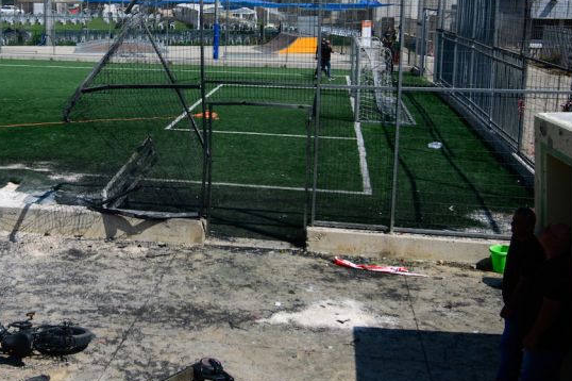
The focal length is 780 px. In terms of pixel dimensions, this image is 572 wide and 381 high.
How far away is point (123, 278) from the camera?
9306 millimetres

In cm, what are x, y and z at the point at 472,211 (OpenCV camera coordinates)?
(276, 27, 1251)

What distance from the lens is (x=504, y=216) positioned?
1222 cm

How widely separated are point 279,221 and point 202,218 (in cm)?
145

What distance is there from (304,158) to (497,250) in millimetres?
6162

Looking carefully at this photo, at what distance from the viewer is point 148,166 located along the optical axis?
37.7ft

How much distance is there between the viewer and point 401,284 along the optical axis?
31.7ft

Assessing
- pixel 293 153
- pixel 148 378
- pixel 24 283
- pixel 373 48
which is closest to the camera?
pixel 148 378

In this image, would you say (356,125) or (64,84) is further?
(64,84)

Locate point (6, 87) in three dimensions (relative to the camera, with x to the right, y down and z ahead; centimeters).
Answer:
(-946, -343, 2523)

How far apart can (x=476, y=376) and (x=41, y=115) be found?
15006 mm

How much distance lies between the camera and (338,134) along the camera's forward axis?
736 inches

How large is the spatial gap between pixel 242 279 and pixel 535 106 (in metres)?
7.95

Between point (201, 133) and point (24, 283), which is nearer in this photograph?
point (24, 283)

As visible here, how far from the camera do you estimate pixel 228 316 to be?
330 inches

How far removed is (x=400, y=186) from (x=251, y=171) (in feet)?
8.70

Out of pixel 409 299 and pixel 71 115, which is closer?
pixel 409 299

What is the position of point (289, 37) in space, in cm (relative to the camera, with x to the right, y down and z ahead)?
(6, -252, 1283)

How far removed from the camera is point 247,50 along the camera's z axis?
13059mm

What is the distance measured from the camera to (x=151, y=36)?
10266 mm

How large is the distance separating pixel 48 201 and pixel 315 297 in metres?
4.67

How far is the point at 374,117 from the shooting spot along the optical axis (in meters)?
21.1

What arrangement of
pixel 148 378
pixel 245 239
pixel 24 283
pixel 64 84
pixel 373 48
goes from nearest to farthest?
pixel 148 378 < pixel 24 283 < pixel 245 239 < pixel 373 48 < pixel 64 84
